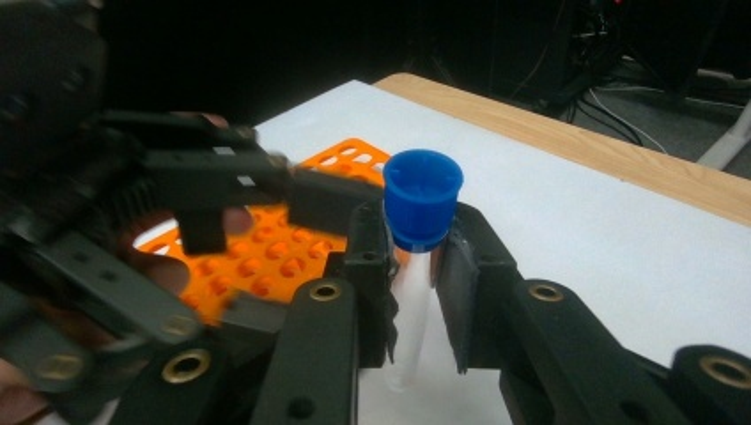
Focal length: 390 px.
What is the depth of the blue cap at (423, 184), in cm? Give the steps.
Real size ≈ 2.0 cm
Endpoints: (423, 149), (423, 250)
Size in the image = 250 - 149 = 101 px
Distance from the camera = focal length × real size / size in the image = 390 × 2.0 / 101 = 7.7 cm
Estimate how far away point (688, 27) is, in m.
1.314
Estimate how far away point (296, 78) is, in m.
1.255
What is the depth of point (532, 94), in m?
1.512
